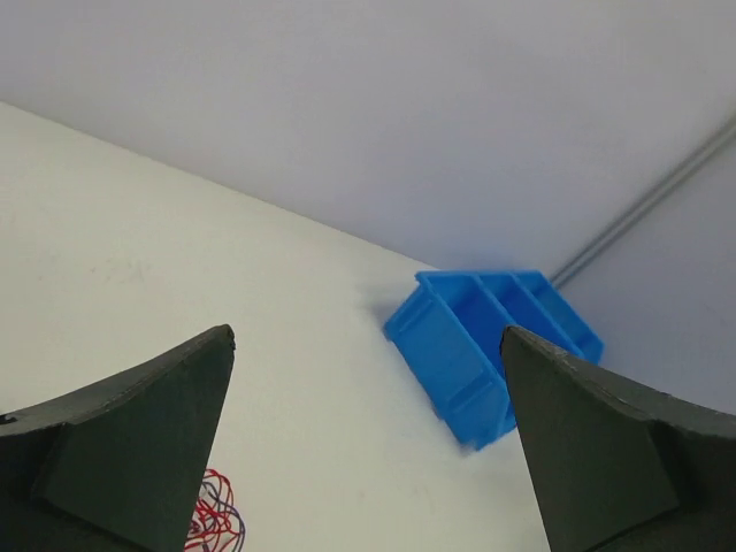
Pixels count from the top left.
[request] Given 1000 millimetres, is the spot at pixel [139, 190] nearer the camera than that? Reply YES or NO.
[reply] YES
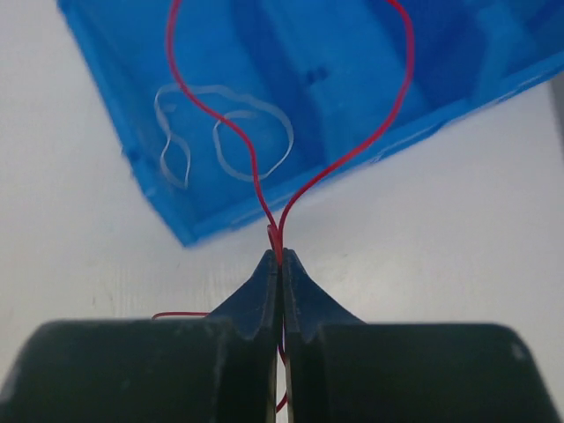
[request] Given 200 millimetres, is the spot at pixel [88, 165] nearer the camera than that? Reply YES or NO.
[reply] NO
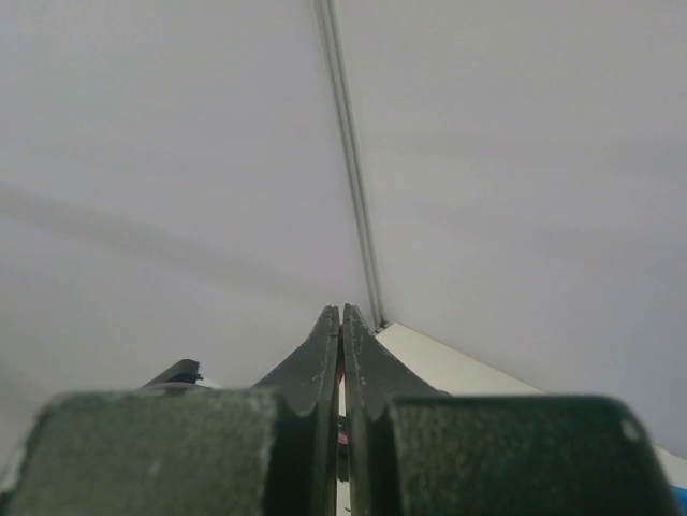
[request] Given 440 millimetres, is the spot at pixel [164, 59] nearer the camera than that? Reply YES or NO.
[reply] NO
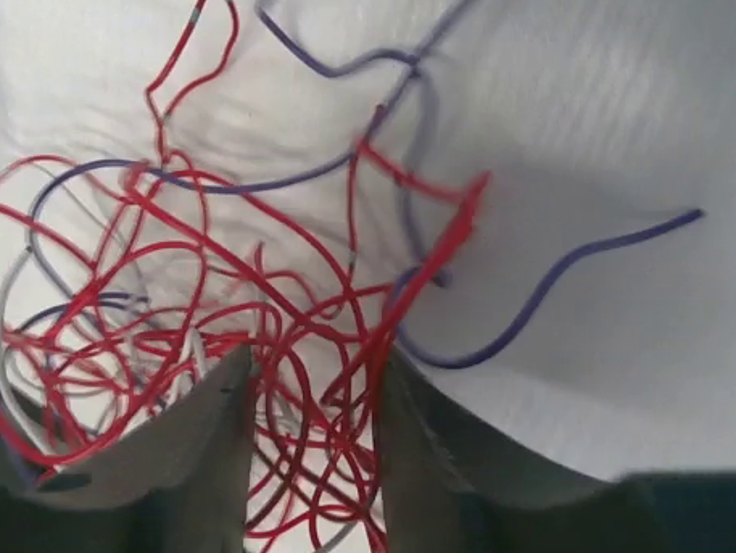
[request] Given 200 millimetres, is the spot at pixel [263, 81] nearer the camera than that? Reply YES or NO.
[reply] YES
